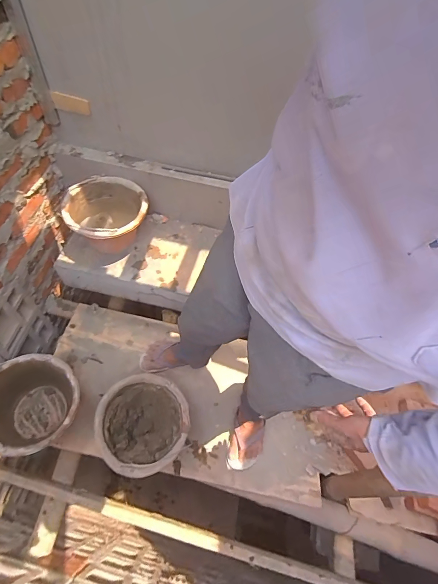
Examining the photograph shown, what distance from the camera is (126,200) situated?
39.95 inches

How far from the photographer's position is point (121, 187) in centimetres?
102.0

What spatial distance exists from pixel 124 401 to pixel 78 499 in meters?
0.309

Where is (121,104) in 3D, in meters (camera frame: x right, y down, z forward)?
(-0.262, -0.506, 0.784)

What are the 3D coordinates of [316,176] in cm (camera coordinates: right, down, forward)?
(7.0, -8.6, 22.5)

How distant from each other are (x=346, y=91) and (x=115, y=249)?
0.973 m

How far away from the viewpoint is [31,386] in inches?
39.67

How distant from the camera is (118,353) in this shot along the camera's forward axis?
3.754ft

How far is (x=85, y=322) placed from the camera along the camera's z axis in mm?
1169

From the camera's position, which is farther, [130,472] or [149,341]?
[149,341]

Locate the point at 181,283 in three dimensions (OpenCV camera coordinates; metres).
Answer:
(-0.120, -0.037, 1.005)

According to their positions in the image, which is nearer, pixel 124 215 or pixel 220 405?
pixel 124 215

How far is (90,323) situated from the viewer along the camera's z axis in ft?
3.840

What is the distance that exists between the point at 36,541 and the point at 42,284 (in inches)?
29.18

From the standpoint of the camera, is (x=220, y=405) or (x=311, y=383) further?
(x=220, y=405)

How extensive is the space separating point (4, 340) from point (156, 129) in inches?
30.88

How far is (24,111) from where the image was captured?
784mm

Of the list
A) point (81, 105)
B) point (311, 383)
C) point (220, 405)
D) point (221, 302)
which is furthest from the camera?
point (220, 405)

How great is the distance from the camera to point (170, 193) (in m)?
1.026

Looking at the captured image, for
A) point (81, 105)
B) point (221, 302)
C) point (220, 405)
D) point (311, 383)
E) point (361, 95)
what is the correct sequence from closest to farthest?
point (361, 95) → point (311, 383) → point (221, 302) → point (81, 105) → point (220, 405)

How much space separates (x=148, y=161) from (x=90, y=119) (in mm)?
204

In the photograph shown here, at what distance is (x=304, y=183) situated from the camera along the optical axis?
245 millimetres

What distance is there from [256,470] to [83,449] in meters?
0.525
